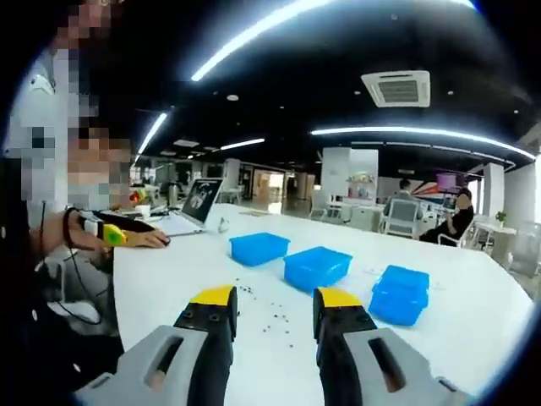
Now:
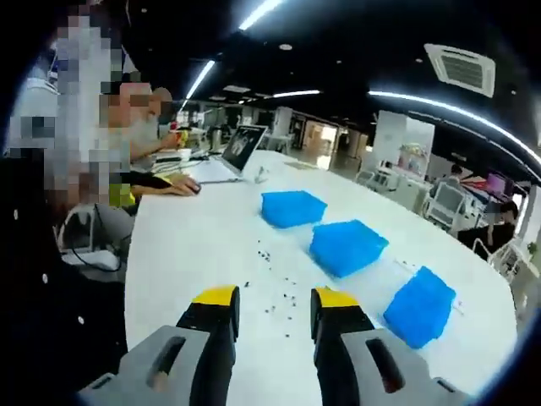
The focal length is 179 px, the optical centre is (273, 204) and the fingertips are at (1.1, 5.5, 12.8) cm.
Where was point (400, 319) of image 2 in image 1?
[383, 308]
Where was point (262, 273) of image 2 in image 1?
[249, 303]
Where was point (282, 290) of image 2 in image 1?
[271, 313]
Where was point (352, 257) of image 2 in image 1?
[324, 276]
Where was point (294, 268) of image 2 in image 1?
[276, 294]
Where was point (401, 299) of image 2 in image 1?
[380, 293]
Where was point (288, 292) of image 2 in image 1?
[277, 313]
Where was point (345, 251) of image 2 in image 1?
[316, 272]
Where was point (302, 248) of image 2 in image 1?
[277, 277]
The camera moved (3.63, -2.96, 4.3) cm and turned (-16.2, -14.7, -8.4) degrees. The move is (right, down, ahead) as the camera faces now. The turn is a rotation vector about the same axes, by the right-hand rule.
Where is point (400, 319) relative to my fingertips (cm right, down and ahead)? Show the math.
Match in image 1: (383, 308)
Lens distortion: too large to triangulate
Estimated depth ≈ 18.9 cm
Right of the camera ≈ 20.4 cm
Down from the camera ≈ 18.6 cm
From the fingertips = (right, down, depth) - fingertips = (20.4, 18.6, 18.9) - (1.1, 5.5, 12.8) = (19.3, 13.1, 6.1) cm
Between the fingers? no
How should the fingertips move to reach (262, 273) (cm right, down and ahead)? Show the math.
Match in image 1: (249, 303)
Lens distortion: too large to triangulate
Estimated depth ≈ 30.0 cm
Right of the camera ≈ -2.0 cm
Down from the camera ≈ 12.3 cm
From the fingertips = (right, down, depth) - fingertips = (-2.0, 12.3, 30.0) - (1.1, 5.5, 12.8) = (-3.1, 6.8, 17.2) cm
Between the fingers? no
